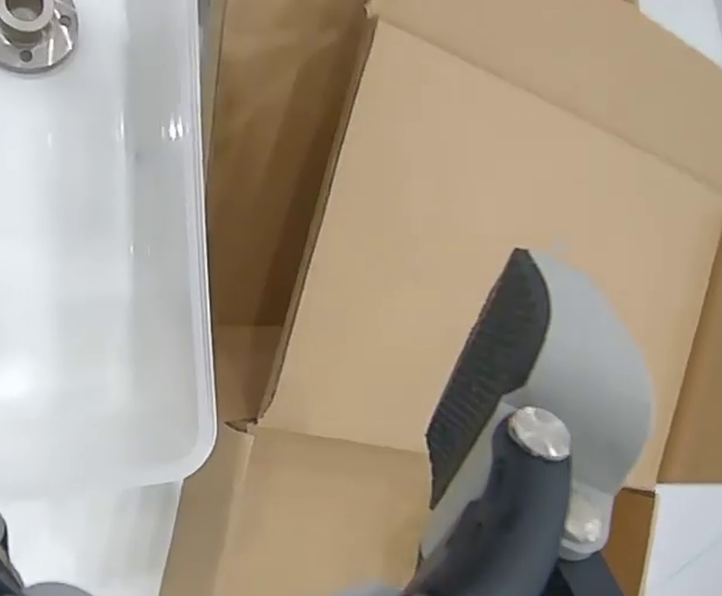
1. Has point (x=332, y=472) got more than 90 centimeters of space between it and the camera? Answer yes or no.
No
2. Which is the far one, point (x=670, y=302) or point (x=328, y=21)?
Point (x=670, y=302)
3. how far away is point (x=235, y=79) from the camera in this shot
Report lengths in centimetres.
27.0 centimeters
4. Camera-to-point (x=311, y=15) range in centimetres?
28.0 centimeters
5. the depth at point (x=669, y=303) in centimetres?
40.1 centimeters
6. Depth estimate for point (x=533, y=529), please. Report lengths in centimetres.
7.8 centimeters
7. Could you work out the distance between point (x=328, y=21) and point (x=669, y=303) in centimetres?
28.1 centimeters
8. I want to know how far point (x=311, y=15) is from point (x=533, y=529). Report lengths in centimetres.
27.1 centimeters
